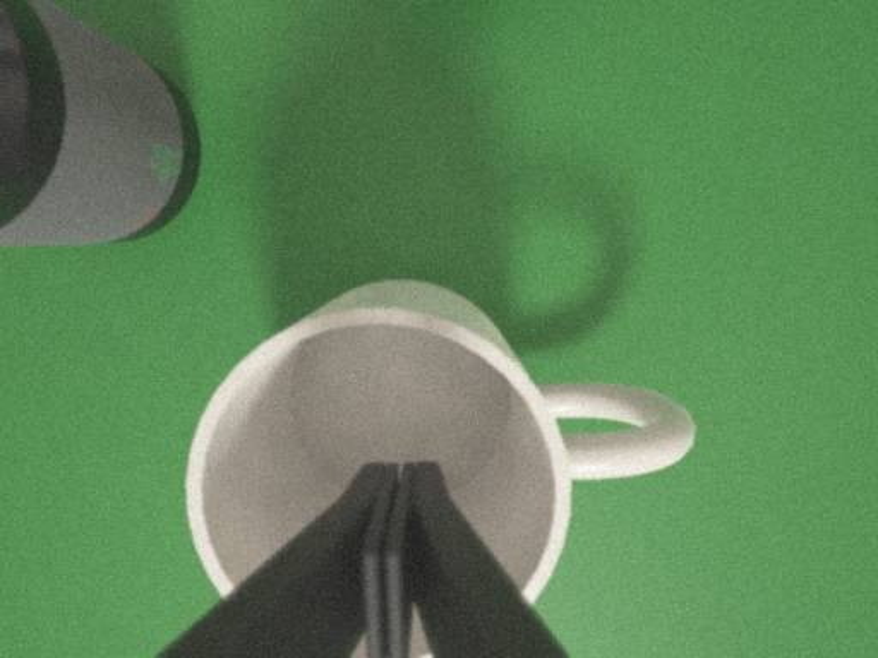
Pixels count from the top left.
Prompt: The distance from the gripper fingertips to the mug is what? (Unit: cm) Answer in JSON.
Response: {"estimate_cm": 8.5}

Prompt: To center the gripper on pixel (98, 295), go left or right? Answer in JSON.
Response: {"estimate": "left"}

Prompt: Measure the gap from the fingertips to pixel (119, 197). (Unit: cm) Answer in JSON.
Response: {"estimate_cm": 10.5}

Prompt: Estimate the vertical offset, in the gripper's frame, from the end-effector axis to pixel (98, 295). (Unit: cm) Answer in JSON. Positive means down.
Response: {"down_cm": -3.5}

